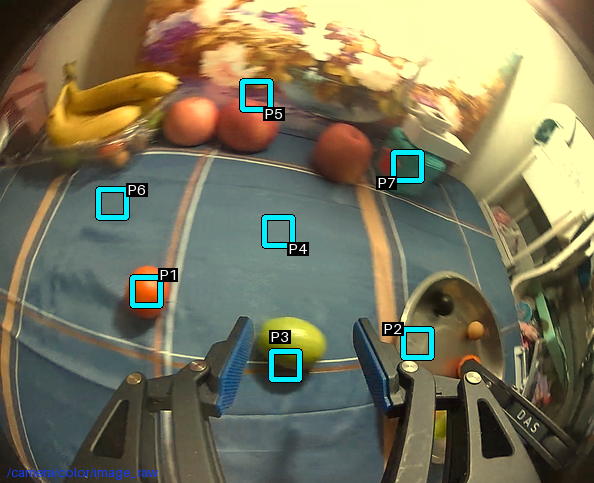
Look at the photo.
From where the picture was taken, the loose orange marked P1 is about 5 in away.
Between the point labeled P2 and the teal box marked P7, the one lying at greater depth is the teal box marked P7.
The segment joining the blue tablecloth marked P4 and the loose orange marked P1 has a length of 5 in.
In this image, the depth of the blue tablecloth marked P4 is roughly 9 in.
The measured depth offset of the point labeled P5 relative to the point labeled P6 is 3 in.
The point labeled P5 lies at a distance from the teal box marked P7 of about 9 in.
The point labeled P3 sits 6 in from the camera.
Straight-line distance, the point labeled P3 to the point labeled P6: 9 in.
